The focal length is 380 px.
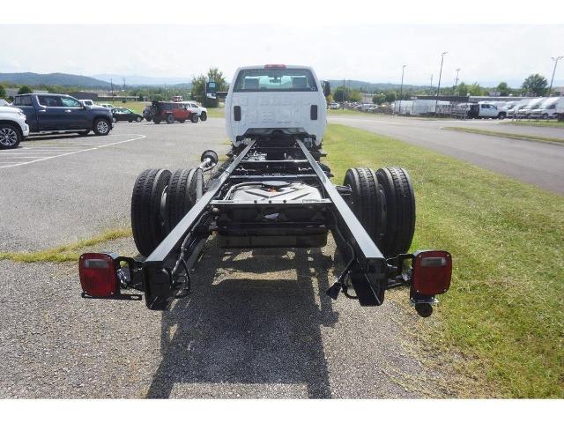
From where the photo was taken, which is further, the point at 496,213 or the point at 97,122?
the point at 97,122

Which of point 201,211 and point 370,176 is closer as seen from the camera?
point 201,211

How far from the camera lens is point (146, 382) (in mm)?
2439

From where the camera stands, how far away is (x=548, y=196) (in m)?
7.05

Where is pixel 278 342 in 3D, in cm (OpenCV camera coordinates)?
(-3, 99, 286)

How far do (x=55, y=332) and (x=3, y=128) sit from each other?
13682 mm

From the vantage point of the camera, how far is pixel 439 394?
7.63 ft

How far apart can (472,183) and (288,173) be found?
520 cm

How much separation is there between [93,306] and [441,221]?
15.1 ft

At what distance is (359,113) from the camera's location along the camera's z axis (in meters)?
71.6

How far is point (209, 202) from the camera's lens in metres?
3.30

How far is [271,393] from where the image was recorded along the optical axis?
235 cm

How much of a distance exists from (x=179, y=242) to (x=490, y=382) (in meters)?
2.22

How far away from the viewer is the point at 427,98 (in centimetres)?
7681

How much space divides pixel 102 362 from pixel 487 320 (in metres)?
2.97

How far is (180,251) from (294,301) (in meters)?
1.27

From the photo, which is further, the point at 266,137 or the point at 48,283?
the point at 266,137

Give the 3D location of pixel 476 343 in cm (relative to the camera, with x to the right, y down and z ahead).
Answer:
(144, 97, 279)

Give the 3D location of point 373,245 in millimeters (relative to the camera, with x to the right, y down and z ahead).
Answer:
(577, 215, 2385)

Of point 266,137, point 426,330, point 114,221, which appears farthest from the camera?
point 266,137

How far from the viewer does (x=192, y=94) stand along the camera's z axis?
79062 millimetres

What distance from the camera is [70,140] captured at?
1658cm

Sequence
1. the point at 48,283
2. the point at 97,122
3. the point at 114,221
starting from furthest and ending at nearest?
the point at 97,122 → the point at 114,221 → the point at 48,283
